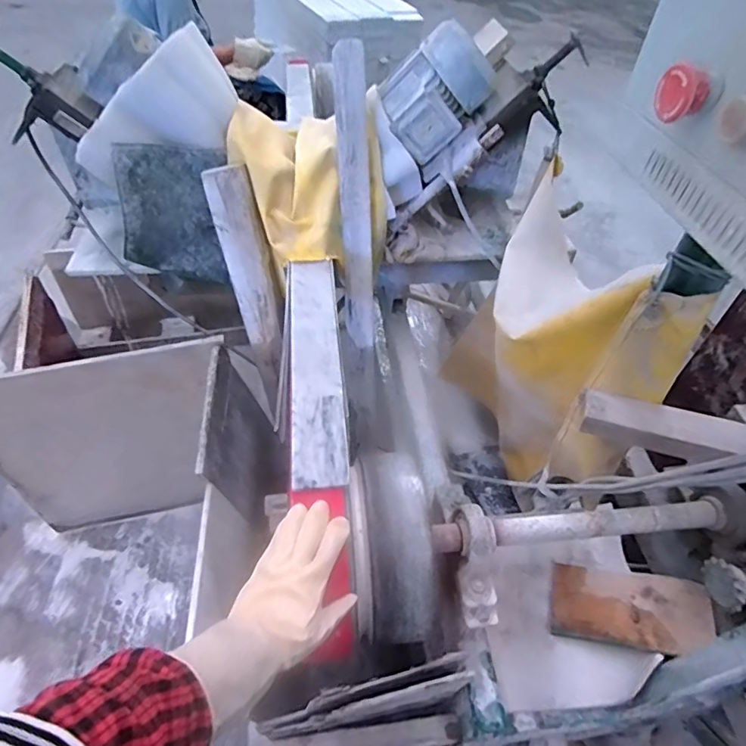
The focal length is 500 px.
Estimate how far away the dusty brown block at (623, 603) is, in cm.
85.2
